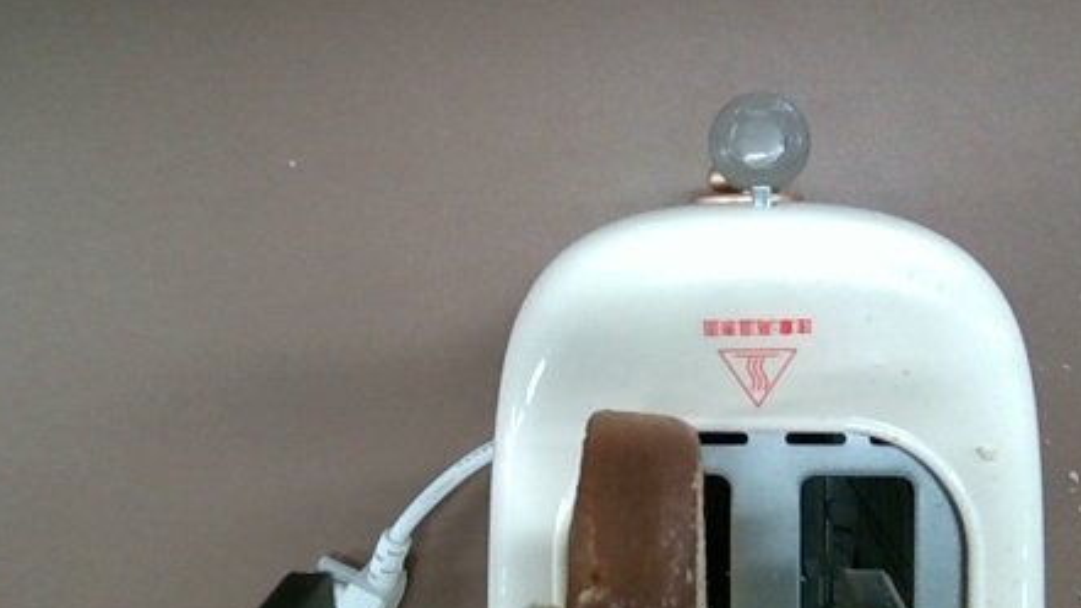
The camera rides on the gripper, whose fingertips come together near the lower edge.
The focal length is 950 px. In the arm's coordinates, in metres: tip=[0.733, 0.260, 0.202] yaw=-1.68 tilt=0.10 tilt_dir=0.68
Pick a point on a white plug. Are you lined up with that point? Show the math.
White plug: at (366, 604)
Going straight down, the gripper lands at: (588, 600)
Offset right in the image ≈ -0.112 m
Offset up in the image ≈ -0.077 m
Image right, in the arm's axes = (cos(yaw), sin(yaw)) = (cos(-1.68), sin(-1.68)) = (-0.109, -0.994)
Image up, in the arm's axes = (-sin(yaw), cos(yaw)) = (0.994, -0.109)
Move = offset right × image right + offset up × image up = -0.112 × (-0.109, -0.994) + (-0.077) × (0.994, -0.109) = (-0.064, 0.120) m
Goal = tip + move = (0.733, 0.260) + (-0.064, 0.120) = (0.669, 0.380) m
Length of the move = √((-0.064)² + 0.120²) = 0.136 m
Lined up (within 0.02 m)? 0.136 ≥ 0.02, so no
